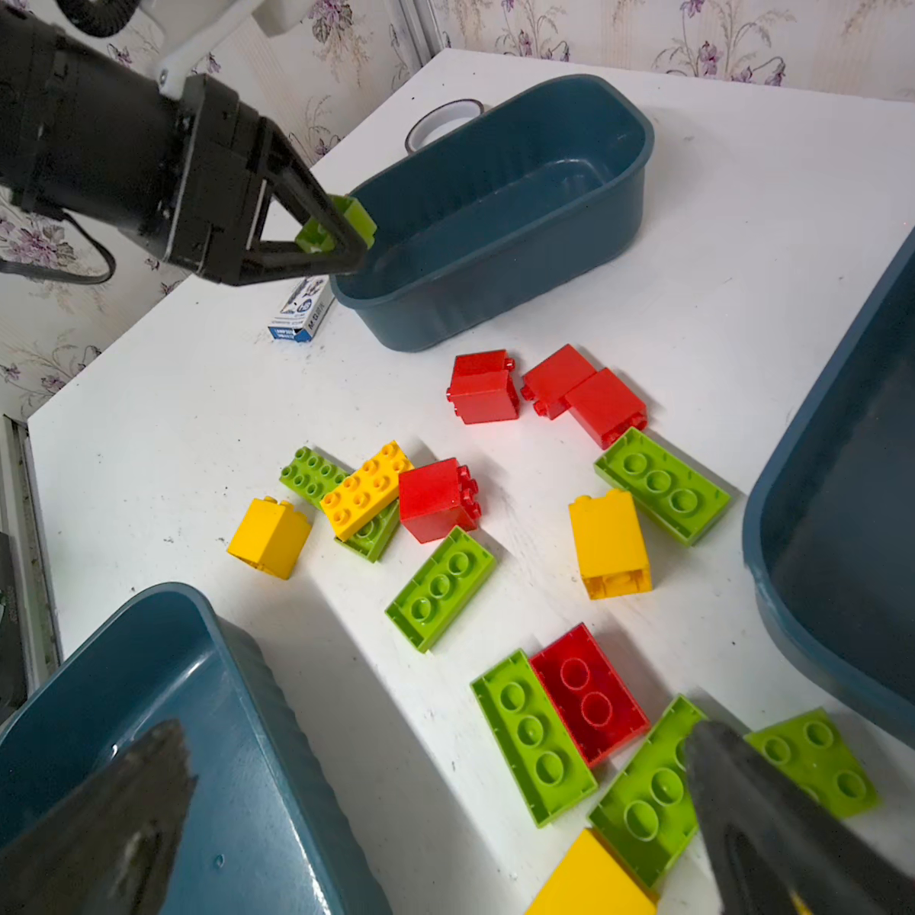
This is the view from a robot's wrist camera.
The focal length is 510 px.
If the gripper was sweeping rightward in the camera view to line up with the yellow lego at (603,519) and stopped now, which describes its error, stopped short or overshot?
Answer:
stopped short
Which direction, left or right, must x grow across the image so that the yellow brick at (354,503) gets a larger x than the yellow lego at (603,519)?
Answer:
left
